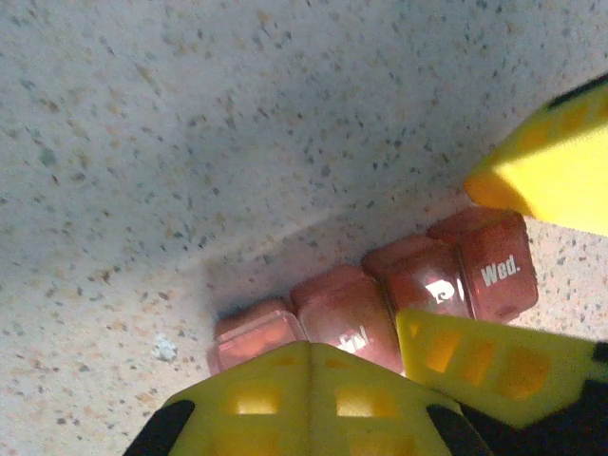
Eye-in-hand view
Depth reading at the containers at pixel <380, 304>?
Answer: About 4.7 inches.
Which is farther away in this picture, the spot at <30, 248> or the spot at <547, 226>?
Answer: Looks like the spot at <547, 226>.
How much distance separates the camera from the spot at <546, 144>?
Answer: It's roughly 4.2 inches from the lens.
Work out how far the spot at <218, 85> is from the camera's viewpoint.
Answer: Looks like 4.6 inches.
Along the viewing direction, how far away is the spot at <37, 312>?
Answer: The camera is 4.5 inches from the spot at <37, 312>.
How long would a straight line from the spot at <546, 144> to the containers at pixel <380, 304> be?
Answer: roughly 2.7 inches
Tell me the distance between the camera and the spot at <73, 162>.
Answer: The camera is 4.3 inches from the spot at <73, 162>.
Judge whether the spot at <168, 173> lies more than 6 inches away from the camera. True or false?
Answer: False
